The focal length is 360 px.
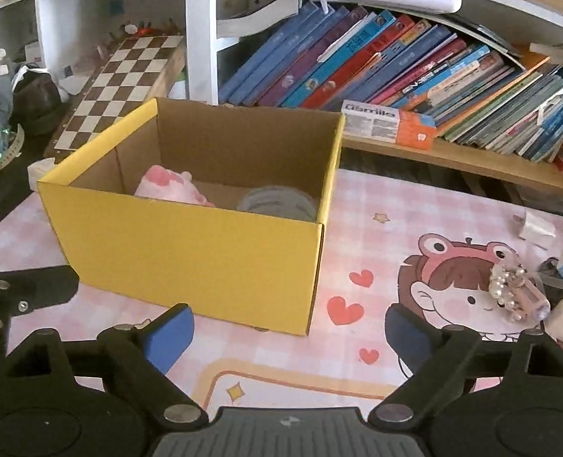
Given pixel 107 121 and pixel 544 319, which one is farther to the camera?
pixel 107 121

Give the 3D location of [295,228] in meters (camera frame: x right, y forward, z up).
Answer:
(0.009, 0.227, 0.000)

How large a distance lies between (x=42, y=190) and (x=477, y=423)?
1.056ft

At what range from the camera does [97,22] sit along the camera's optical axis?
0.70 metres

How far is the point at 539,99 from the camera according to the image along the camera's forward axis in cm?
45.7

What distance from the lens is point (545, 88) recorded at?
44.5 cm

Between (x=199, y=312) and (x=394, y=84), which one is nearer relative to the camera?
(x=199, y=312)

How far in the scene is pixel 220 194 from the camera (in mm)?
459

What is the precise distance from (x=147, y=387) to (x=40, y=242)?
1.328ft

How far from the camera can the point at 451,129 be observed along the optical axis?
53.6 cm

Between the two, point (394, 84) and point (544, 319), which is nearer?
point (544, 319)

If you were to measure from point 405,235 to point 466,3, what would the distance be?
1.605 feet

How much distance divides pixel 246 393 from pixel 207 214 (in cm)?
13.8

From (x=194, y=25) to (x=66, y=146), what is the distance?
25.8 cm

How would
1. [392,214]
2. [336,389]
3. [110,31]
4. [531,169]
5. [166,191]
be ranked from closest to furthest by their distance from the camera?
[336,389], [166,191], [392,214], [531,169], [110,31]

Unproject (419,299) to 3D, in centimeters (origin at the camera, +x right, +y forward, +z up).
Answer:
(13.6, 33.3, -7.0)

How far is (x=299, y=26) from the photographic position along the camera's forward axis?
1.647 ft

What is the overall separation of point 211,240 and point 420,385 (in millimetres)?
199

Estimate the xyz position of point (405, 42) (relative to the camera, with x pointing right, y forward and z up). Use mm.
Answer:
(189, 477, 285)

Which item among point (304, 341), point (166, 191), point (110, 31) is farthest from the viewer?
point (110, 31)

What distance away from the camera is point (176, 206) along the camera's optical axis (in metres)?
0.23

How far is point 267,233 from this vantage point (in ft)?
0.77

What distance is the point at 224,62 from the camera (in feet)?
1.81
